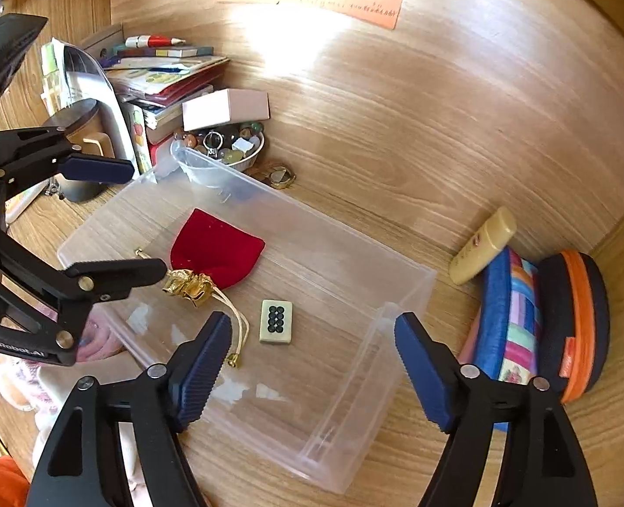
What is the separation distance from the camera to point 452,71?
17.3cm

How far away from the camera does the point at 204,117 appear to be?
23.8cm

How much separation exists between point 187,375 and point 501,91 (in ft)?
0.944

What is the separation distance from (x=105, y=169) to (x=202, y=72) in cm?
17.7

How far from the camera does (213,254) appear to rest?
0.230 metres

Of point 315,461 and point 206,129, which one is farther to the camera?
point 206,129

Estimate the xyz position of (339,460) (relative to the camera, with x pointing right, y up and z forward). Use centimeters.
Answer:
(2.2, -16.2, 16.5)

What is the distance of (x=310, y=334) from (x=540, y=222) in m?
0.276

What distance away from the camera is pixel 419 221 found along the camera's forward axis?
0.305 metres

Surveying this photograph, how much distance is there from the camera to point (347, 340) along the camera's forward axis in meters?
0.227

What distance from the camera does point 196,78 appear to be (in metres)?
0.233

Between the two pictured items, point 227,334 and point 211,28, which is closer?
point 227,334

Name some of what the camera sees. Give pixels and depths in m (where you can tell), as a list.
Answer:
- clear plastic box (407, 299)
- pink box (226, 110): 0.224 m
- mahjong tile (276, 321): 0.206 m
- lotion tube (484, 245): 0.230 m

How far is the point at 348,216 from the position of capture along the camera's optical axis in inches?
12.57

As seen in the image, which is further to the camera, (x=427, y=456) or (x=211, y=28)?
(x=211, y=28)

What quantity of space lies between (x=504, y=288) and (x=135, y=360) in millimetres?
338

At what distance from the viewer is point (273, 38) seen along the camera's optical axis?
0.216 metres

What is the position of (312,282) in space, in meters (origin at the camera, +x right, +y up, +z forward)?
(0.001, -0.028, 0.254)
